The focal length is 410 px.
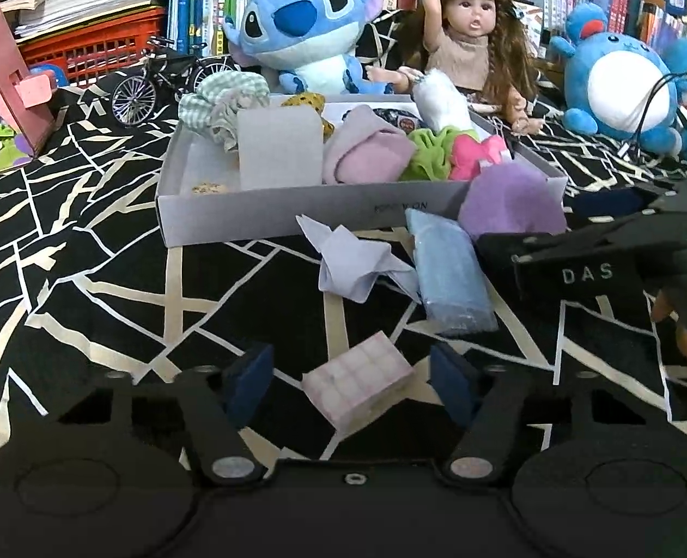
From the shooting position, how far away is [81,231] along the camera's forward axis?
0.243 meters

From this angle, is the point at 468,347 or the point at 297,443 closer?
the point at 297,443

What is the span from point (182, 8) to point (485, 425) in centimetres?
57.1

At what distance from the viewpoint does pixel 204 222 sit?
23.5 cm

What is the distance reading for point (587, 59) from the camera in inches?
19.04

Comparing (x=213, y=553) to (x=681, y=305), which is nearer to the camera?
(x=213, y=553)

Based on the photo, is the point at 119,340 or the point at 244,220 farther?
the point at 244,220

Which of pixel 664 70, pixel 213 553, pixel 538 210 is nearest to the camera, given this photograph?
pixel 213 553

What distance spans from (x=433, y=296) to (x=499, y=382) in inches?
4.51

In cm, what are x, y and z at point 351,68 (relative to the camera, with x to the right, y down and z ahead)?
(0.8, -24.7, 43.5)

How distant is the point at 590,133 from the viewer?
0.523m

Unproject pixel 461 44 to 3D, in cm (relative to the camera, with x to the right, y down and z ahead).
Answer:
(16.1, -31.8, 47.1)

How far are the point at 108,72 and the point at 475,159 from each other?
0.474m

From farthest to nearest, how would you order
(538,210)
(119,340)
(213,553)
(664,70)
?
(664,70) → (538,210) → (119,340) → (213,553)

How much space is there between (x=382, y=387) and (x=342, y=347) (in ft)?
0.113

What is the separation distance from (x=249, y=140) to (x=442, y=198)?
0.134 m

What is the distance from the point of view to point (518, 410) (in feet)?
0.245

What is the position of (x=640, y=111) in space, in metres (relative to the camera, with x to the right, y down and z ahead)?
(0.452, -0.247, 0.457)

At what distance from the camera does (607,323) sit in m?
0.207

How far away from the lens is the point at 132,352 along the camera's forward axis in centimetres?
17.3

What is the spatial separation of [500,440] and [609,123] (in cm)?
64.1

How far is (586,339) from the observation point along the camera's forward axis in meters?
0.198

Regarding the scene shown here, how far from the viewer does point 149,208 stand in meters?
0.273
